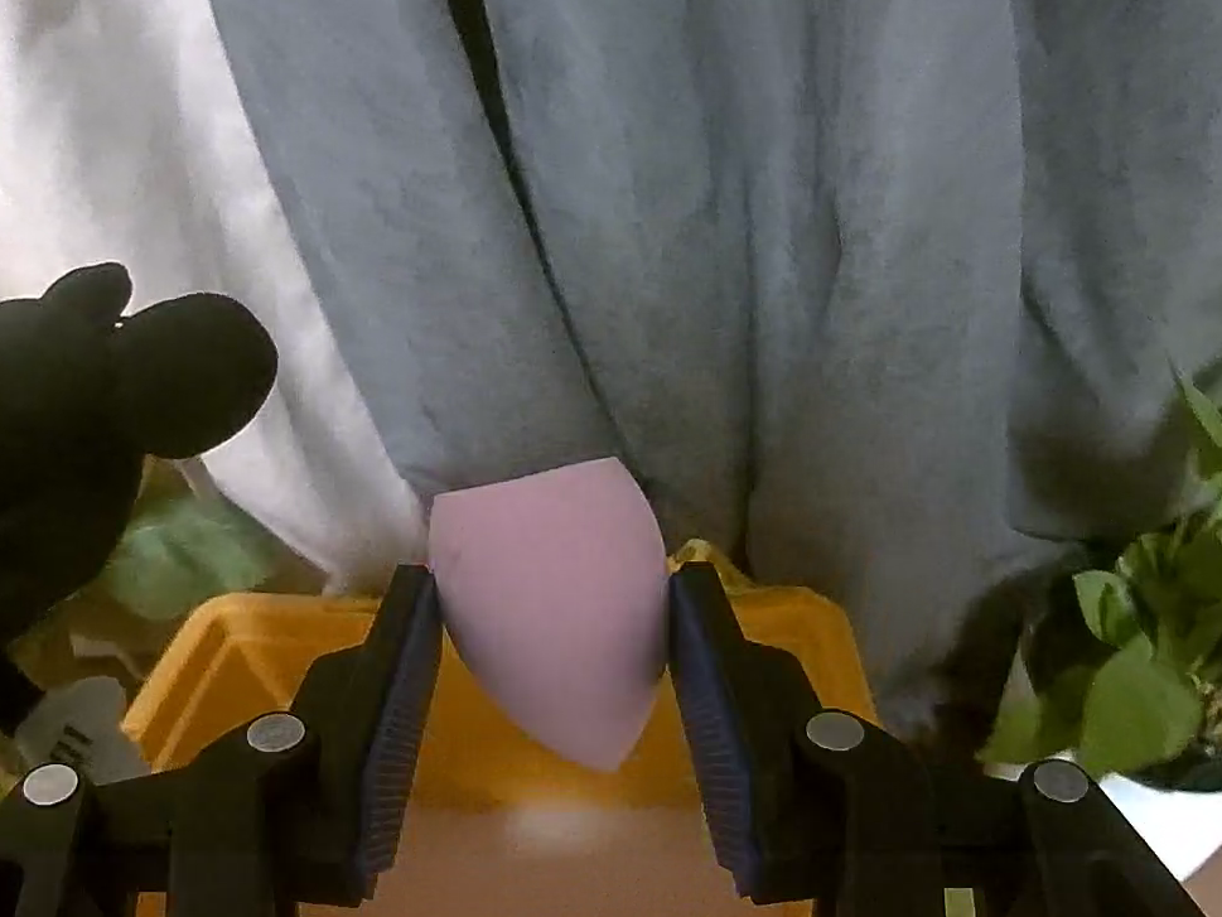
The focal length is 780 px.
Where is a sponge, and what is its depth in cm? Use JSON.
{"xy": [547, 628], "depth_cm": 10.4}
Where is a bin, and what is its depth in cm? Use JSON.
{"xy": [238, 660], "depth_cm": 32.8}
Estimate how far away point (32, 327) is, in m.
0.125
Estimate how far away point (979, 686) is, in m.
0.365
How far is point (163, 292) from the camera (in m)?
0.321
